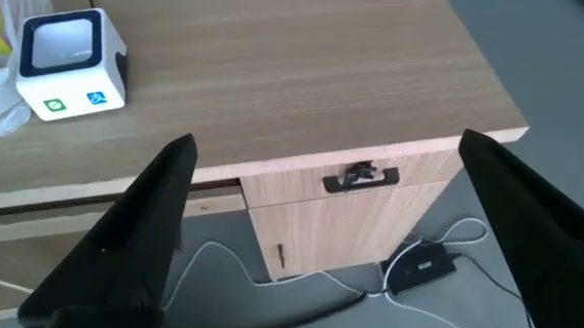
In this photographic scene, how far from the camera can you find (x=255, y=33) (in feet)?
1.607

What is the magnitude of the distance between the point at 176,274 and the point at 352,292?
1.789 ft

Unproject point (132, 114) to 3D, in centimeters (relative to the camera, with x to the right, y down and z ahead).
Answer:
(-19.6, -6.0, 41.2)

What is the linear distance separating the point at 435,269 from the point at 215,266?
2.285ft

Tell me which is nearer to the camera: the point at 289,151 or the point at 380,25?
the point at 289,151

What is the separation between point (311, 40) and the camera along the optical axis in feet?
1.588

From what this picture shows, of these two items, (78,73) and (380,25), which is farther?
(380,25)

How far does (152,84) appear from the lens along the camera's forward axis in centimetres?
43.6

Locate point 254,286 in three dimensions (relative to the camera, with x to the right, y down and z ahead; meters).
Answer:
(-0.115, 0.372, 1.026)

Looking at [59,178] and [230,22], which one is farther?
[230,22]

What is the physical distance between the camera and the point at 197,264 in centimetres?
104.6

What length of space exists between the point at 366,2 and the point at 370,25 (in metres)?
0.055

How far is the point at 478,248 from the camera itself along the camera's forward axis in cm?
111.3

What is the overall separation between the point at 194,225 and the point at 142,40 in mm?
740

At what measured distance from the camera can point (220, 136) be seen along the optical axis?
0.400m

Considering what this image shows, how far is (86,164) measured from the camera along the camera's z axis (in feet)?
1.240

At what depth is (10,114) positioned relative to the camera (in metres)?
0.388
